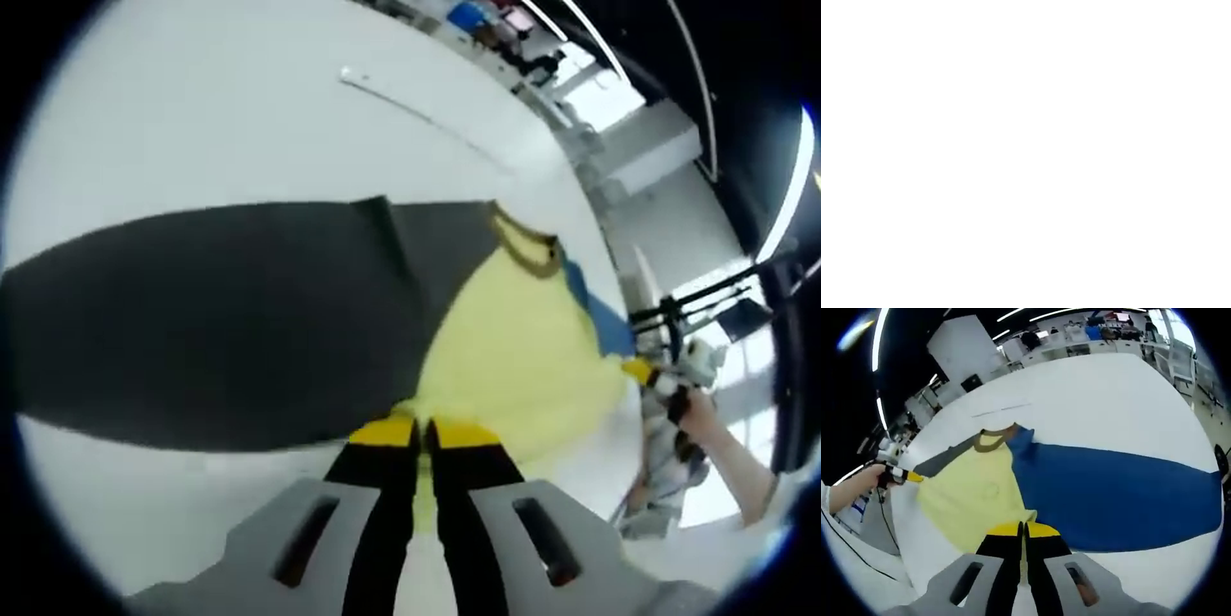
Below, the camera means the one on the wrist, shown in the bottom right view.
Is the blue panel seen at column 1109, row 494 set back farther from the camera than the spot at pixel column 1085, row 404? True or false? False.
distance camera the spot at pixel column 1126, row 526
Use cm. 9.3
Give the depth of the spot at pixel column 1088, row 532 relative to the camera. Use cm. 11.0
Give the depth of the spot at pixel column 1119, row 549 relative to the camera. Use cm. 8.5
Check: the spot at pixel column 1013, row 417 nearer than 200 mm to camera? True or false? False.
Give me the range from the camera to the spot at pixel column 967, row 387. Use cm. 222.9
